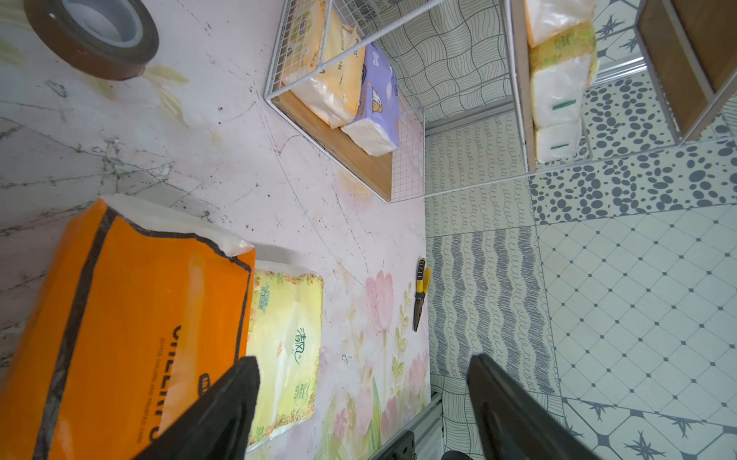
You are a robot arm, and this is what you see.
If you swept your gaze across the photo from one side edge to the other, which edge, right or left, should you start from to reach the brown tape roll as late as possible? right
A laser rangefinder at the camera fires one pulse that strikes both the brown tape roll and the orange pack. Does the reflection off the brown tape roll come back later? yes
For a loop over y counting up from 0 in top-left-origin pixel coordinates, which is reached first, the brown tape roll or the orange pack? the brown tape roll
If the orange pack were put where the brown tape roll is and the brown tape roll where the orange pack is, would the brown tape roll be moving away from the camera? no
